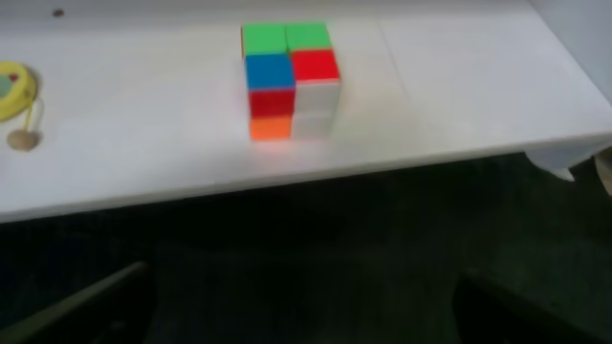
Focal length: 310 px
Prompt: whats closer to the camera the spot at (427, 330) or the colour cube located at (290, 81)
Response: colour cube located at (290, 81)

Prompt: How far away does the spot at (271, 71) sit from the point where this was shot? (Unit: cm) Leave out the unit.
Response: 17.6

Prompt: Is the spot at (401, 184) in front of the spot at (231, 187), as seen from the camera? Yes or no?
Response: No.

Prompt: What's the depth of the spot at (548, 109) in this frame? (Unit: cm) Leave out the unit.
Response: 26.0

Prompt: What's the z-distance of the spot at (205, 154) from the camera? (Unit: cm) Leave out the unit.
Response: 20.2

